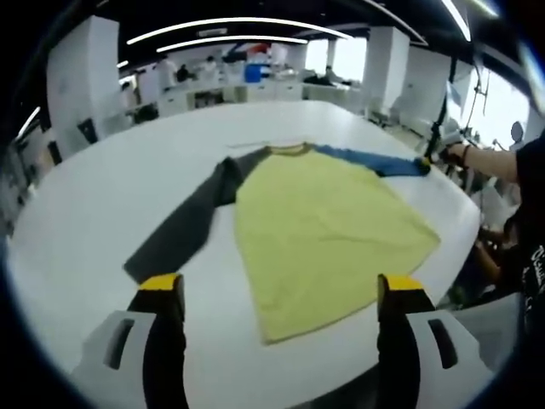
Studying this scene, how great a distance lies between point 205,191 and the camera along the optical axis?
0.330m

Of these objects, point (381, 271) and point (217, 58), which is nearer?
point (381, 271)

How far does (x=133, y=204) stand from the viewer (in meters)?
0.306

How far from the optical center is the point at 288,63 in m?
4.821

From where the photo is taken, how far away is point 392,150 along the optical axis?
1.856 feet

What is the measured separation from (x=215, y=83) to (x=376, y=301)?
2459mm

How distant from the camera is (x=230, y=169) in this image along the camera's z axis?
1.295 ft

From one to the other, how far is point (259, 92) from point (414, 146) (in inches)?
119.49

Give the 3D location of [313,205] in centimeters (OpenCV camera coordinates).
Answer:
(6.3, 1.0, 32.0)

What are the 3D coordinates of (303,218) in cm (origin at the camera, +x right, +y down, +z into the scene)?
(4.1, 3.1, 29.7)

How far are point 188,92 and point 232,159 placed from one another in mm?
2035

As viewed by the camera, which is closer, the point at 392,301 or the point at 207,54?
the point at 392,301

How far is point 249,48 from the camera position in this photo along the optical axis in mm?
4363

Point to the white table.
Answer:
(77, 213)

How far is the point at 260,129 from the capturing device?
24.03 inches

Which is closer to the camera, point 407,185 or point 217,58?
point 407,185

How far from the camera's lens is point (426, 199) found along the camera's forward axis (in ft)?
1.176

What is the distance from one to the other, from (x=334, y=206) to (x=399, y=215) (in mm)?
150
